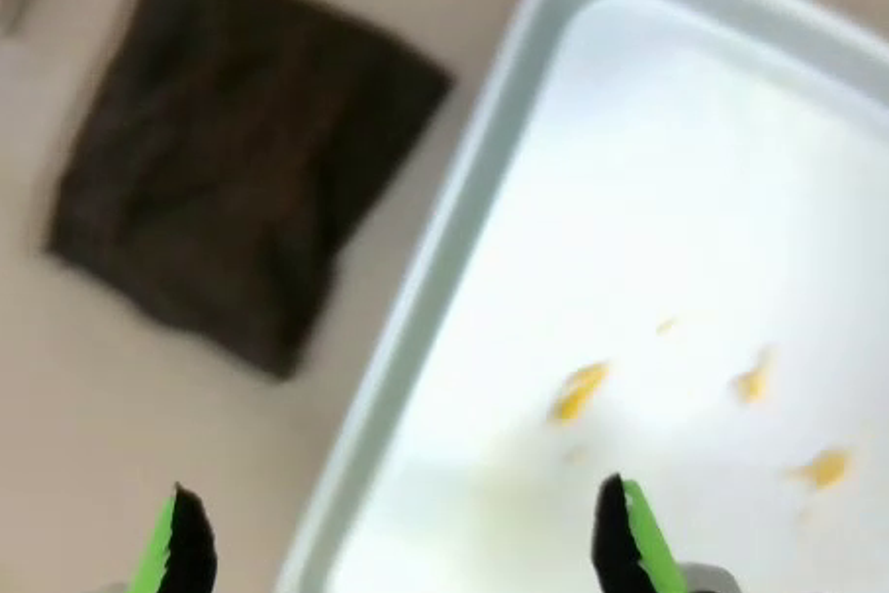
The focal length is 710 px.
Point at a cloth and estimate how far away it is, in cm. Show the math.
Position in the image: (253, 116)
Edges: (154, 318), (312, 3)
Size in pixels = √((312 - 154)² + (318 - 3)²) = 352 px
True size ≈ 16.2 cm
Depth = focal length · true size / size in pixels = 710 · 16.2 / 352 = 32.7 cm
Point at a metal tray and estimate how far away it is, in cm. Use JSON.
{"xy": [707, 181], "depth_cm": 27.6}
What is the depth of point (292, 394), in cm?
31.7
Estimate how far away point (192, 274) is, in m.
0.311
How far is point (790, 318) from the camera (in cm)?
26.6
